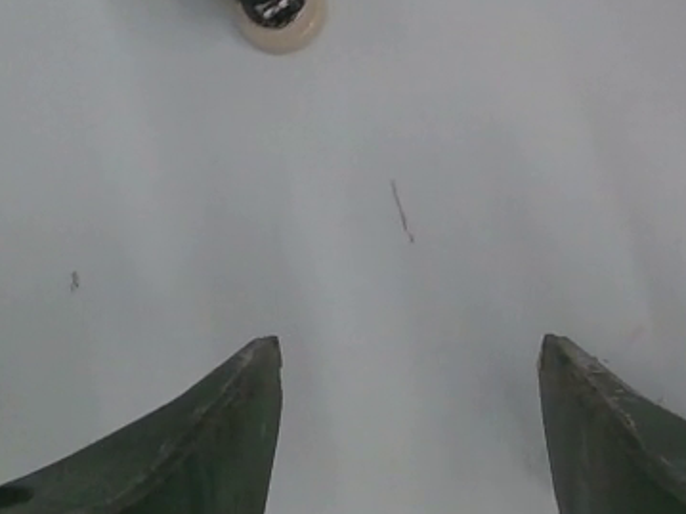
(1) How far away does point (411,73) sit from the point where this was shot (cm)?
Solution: ~30.0 cm
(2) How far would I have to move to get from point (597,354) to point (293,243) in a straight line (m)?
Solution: ~0.128 m
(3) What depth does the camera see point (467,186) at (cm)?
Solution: ~29.4 cm
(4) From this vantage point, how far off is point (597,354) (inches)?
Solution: ~11.1 in
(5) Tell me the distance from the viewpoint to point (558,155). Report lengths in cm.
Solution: ~28.8 cm
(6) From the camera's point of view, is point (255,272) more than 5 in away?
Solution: Yes
